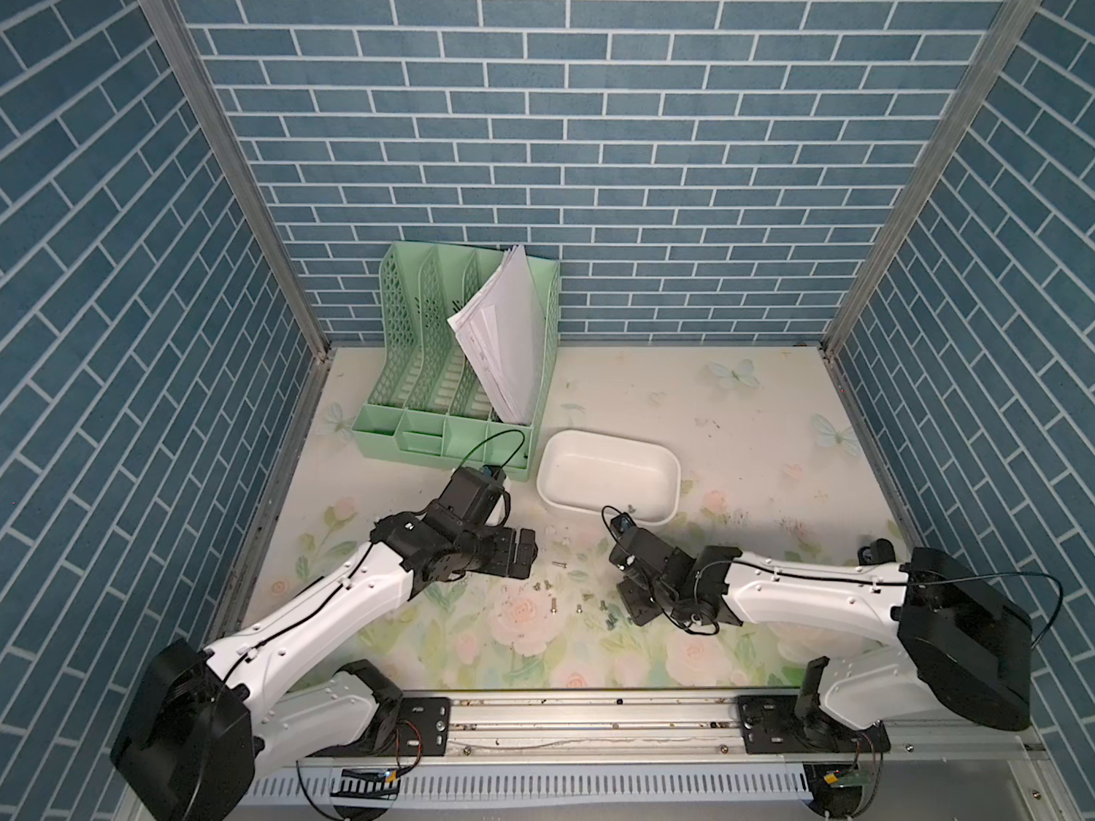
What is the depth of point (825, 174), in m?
0.956
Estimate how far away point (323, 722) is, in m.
0.556
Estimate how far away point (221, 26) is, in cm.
77.7
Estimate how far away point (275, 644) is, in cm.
44.8
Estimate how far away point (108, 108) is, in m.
0.681
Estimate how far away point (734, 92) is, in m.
0.847
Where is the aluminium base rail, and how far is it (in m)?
(674, 756), 0.734 m
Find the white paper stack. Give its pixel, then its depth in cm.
(499, 329), 92.3 cm
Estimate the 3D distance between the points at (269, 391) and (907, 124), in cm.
124.0
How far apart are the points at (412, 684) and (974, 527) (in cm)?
90.8
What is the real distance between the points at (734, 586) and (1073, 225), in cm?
64.3
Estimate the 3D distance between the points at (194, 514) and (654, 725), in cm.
75.8
